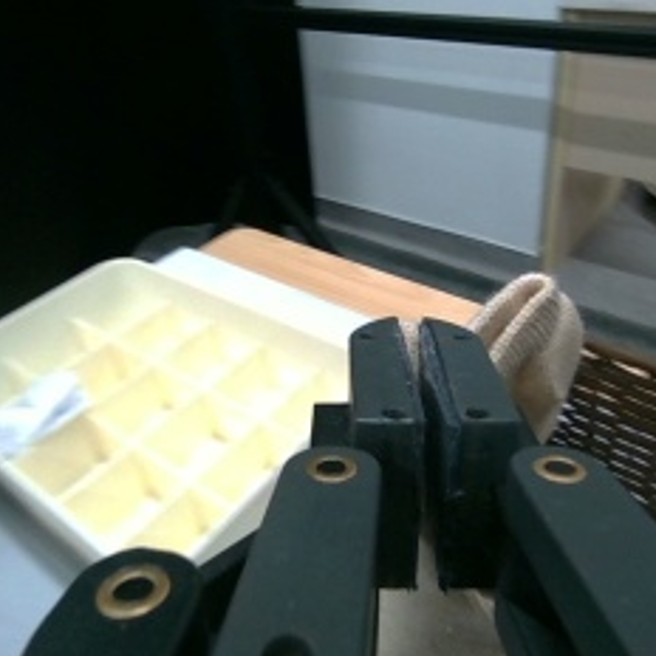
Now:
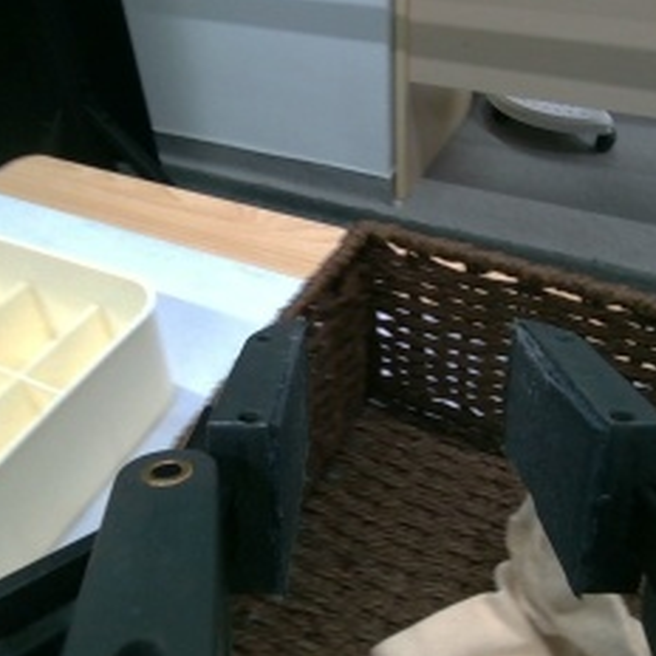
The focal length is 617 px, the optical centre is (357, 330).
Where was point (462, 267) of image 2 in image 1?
[641, 372]
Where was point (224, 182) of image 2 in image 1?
[377, 248]
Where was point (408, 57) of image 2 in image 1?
[566, 145]
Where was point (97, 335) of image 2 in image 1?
[315, 391]
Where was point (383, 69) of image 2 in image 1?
[539, 154]
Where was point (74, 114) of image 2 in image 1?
[256, 182]
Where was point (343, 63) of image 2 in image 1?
[502, 148]
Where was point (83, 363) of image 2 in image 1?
[303, 413]
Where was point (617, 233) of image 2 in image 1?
out of view
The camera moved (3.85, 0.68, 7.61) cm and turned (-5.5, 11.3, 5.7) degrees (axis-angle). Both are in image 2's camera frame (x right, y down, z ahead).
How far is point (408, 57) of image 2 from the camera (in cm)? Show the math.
In image 1: (566, 145)
Lens distortion: small
Corrected for the turn = (566, 145) rotated by (5.5, -11.3, -5.7) degrees = (420, 74)
Shift in y = 74 - 57 = 17 px
Pixels from centre = 74 - 330 = -256 px
Depth = (focal length · move down - pixels from centre · move ahead) / shift = (617 · 0.68 - (-256) · 7.61) / 17 = (419.56 - (-1948.16)) / 17 = 2367.72 / 17 = 139.3 cm
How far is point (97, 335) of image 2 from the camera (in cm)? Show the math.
In image 1: (315, 391)
Lens distortion: small
Corrected for the turn = (315, 391) rotated by (5.5, -11.3, -5.7) degrees = (194, 343)
Shift in x = 194 - 97 = 97 px
Pixels from centre = 194 - 357 = -163 px
Depth = (focal length · move right - pixels from centre · move ahead) / shift = (617 · 3.85 - (-163) · 7.61) / 97 = (2375.45 - (-1240.43)) / 97 = 3615.88 / 97 = 37.3 cm
